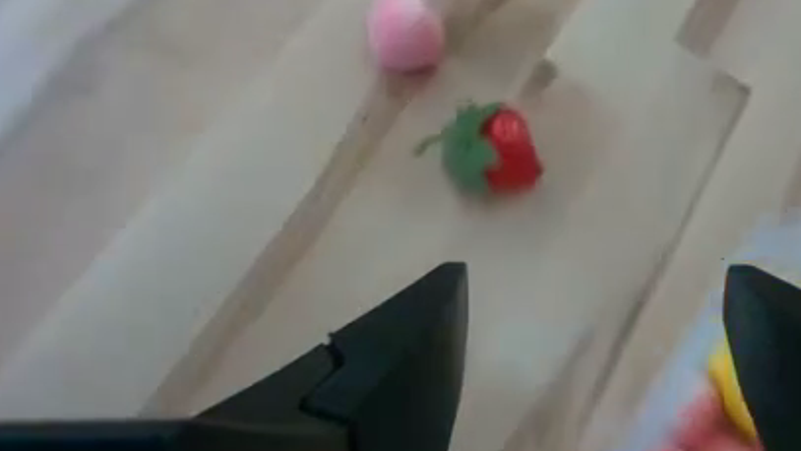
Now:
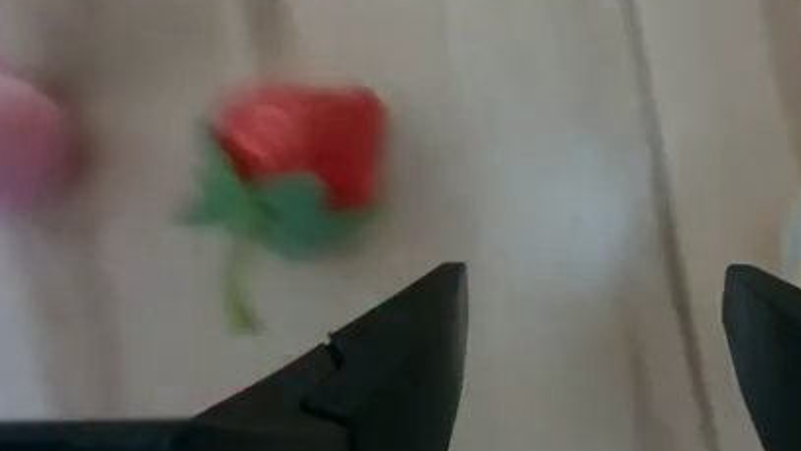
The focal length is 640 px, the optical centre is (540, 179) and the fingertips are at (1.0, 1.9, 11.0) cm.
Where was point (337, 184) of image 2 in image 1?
[505, 172]
